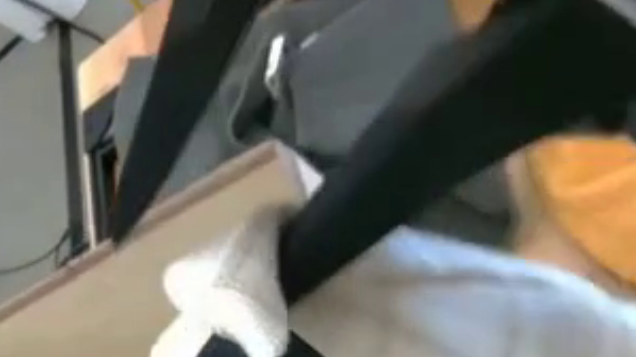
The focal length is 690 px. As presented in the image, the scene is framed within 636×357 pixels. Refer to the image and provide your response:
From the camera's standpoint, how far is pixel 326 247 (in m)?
0.137

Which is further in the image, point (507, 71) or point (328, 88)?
point (328, 88)

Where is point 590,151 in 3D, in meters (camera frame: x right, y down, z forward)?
(0.160, -0.014, 0.451)

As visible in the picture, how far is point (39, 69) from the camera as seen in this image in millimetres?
2665

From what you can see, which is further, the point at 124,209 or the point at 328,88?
the point at 328,88

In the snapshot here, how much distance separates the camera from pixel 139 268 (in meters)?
0.373

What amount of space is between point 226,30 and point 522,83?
0.173ft

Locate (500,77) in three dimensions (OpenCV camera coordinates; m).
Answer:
(0.031, -0.017, 0.130)

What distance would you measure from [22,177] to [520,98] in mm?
2555

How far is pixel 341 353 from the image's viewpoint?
0.145 m

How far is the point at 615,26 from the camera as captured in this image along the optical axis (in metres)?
0.125

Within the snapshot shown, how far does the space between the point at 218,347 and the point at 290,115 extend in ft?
1.513

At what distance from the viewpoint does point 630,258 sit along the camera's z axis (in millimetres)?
423

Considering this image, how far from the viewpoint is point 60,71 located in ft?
8.425

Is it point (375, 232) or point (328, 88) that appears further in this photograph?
point (328, 88)

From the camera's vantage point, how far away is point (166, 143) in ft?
0.426

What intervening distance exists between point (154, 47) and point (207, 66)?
0.660 m

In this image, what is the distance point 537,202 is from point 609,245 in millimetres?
51

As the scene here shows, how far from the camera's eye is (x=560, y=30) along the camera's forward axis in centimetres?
12.6

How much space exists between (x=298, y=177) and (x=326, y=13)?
0.313m

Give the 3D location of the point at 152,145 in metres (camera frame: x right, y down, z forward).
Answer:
(-0.032, -0.006, 0.130)
